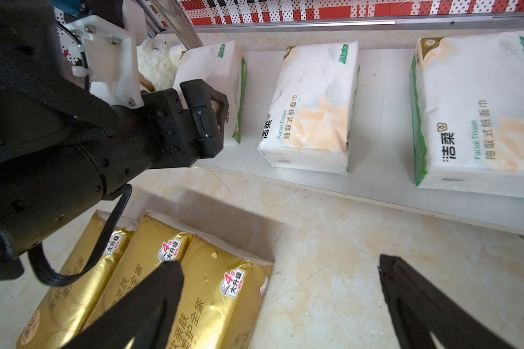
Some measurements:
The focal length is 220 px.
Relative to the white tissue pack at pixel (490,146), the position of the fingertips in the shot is lower.
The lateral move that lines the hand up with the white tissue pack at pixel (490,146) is 6 inches to the right.
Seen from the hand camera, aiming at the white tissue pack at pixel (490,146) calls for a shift up.
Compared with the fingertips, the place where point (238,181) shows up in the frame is higher.
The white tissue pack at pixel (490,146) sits 6 inches from the camera.
